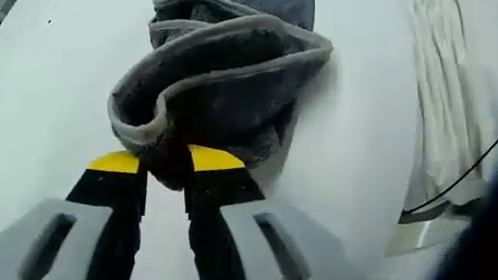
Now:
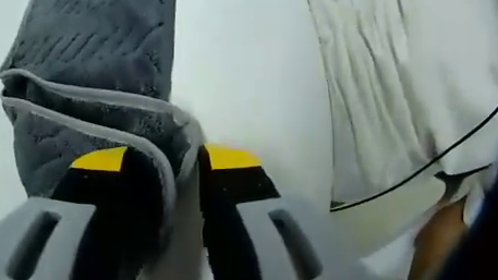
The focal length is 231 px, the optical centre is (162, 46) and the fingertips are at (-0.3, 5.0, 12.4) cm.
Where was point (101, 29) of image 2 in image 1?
out of view
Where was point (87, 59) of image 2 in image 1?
[246, 3]
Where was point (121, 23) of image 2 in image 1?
out of view
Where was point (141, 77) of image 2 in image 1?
[294, 21]
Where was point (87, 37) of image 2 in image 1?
out of view
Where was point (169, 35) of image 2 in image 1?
[311, 3]
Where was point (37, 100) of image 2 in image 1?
[207, 20]
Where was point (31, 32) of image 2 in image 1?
out of view
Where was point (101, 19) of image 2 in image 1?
out of view
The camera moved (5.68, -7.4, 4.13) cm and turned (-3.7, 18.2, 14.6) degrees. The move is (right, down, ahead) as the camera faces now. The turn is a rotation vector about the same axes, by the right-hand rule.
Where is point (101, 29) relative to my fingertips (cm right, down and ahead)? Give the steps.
In image 1: out of view, so can't triangulate
Depth ≈ 18.0 cm
Right of the camera = (x - centre x) * depth / focal length = (101 - 162) * 18.0 / 231 = -4.8 cm
Down from the camera = (y - centre y) * depth / focal length = (29 - 46) * 18.0 / 231 = -1.3 cm
Offset = (right, down, depth) - fingertips = (-4.8, -1.3, 18.0) - (-0.3, 5.0, 12.4) = (-4.5, -6.3, 5.6) cm
Would closing now pinch that exact spot? no
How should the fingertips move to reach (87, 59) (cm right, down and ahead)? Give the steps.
In image 1: (246, 3)
Lens distortion: small
Without the rotation = (246, 3) rotated by (3.7, -18.2, -14.6) degrees = (156, -20)
Parallax in y = -20 - 59 = -79 px
Pixels from centre = -20 - 46 = -66 px
Depth = (focal length * move down - pixels from centre * move ahead) / parallax = (231 * (-7.4) - (-66) * 4.13) / (-79) = (-1709.4 - (-272.58)) / (-79) = -1436.82 / (-79) = 18.2 cm
Right of the camera ≈ -6.1 cm
Down from the camera ≈ 1.1 cm
Offset = (right, down, depth) - fingertips = (-6.1, 1.1, 18.2) - (-0.3, 5.0, 12.4) = (-5.8, -3.9, 5.8) cm
Would closing now pinch that exact spot? no
